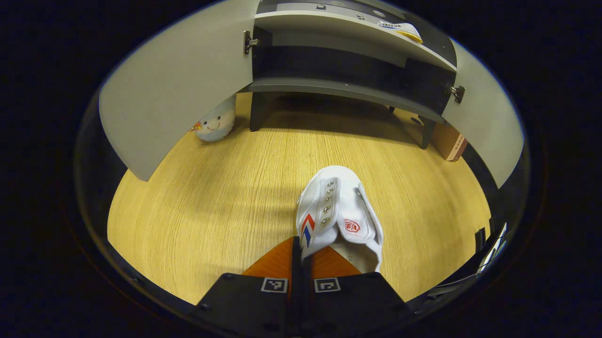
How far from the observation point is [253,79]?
27.4 centimetres

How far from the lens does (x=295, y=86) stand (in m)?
0.248

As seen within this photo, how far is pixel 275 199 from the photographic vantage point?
0.232m

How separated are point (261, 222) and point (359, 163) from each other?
0.224 meters

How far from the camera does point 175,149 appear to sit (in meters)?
0.302

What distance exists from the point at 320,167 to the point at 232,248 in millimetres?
217

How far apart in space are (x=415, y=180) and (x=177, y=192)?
20.15 inches

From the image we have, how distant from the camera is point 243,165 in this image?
0.901 ft

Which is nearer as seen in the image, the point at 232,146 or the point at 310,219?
the point at 310,219

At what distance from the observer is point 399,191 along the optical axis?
0.822ft

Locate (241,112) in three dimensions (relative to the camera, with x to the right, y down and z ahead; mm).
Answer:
(-187, -213, 419)

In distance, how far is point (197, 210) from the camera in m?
0.204

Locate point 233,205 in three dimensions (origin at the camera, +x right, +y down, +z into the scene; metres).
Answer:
(-0.109, 0.063, 0.218)

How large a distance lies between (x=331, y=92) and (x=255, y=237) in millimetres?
319

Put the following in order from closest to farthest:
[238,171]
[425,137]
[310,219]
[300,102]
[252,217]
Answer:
[310,219], [252,217], [238,171], [425,137], [300,102]

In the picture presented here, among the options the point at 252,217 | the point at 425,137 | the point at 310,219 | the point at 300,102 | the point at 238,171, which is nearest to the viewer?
the point at 310,219

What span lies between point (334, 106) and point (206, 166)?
449 mm

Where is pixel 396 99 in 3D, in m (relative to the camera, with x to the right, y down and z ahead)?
(0.230, -0.197, 0.267)

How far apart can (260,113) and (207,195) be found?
9.32 inches

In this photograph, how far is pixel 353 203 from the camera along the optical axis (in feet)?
0.462

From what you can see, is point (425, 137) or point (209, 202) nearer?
point (209, 202)

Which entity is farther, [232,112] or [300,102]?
[300,102]

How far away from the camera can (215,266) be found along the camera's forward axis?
147mm
